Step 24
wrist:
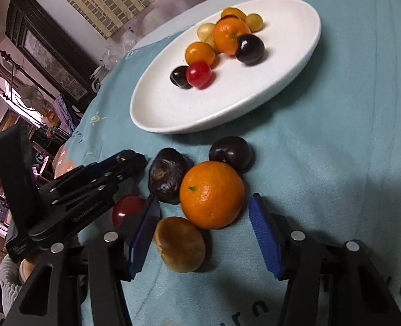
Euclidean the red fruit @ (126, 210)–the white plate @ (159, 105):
5.8 inches.
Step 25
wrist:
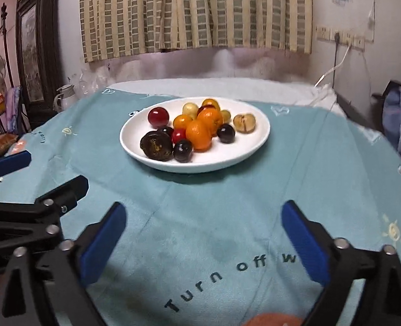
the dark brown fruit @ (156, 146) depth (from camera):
10.5 inches.
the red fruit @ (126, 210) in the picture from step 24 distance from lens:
6.0 inches.
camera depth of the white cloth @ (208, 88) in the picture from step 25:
23.0 inches.
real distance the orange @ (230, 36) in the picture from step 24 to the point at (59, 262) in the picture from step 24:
9.2 inches.
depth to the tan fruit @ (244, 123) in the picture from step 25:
12.7 inches.
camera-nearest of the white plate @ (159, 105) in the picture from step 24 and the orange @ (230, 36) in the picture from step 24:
The orange.
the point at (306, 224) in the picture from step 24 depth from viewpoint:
3.9 inches.
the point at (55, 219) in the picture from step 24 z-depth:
4.4 inches.
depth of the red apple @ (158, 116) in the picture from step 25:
14.1 inches.
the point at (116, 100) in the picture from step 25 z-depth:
21.4 inches.
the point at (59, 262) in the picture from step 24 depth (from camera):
2.2 inches.
